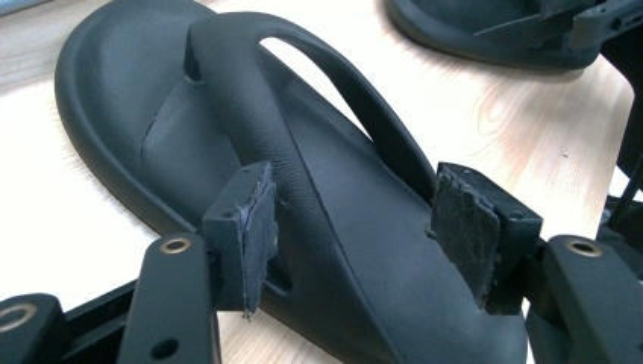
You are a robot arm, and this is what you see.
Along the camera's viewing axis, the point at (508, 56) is 30.0 centimeters out.
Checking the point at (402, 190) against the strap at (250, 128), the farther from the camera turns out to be the point at (402, 190).
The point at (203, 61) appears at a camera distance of 13.1 centimeters.
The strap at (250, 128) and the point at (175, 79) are 9.0 centimeters apart.
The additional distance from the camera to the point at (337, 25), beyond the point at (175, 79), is 7.7 centimeters.
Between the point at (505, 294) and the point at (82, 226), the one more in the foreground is the point at (505, 294).
